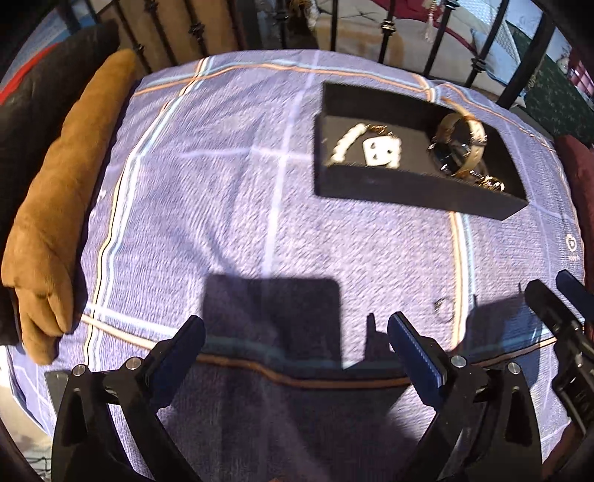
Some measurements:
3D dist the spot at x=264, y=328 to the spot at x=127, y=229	14.8 cm
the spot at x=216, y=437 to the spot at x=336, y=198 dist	19.3 cm
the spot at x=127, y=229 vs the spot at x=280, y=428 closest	The spot at x=280, y=428
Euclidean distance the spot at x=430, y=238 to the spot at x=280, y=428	17.4 cm
